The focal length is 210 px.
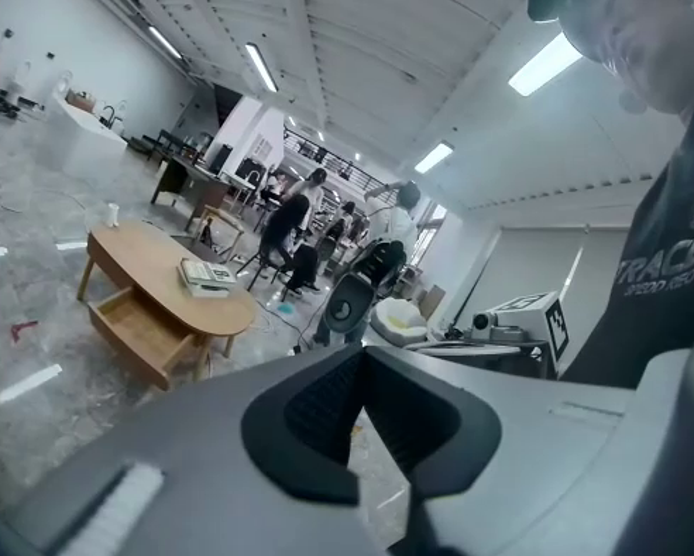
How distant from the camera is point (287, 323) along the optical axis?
2042mm

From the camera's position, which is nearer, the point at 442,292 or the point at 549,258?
the point at 549,258

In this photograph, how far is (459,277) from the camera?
3.821 m

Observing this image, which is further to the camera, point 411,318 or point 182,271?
point 411,318

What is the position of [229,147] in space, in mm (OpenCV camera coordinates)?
(-2950, -3067, 4254)

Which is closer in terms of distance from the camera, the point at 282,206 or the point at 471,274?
the point at 282,206

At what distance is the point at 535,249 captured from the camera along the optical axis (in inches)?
96.93

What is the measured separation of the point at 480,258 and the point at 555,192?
1.765 m

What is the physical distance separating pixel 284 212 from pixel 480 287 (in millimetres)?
3443

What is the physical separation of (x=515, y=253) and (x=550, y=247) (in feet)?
2.209

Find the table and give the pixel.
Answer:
(144, 257)

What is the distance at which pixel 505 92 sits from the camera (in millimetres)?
1176

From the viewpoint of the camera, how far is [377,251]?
1.493 metres

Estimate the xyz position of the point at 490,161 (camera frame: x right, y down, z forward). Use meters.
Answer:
(2.018, -1.581, 2.327)

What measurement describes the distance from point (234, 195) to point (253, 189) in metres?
0.436

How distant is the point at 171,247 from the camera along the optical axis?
1.051 metres

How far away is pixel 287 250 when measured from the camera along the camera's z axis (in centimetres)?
202.6

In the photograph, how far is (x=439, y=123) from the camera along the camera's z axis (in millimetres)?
2117
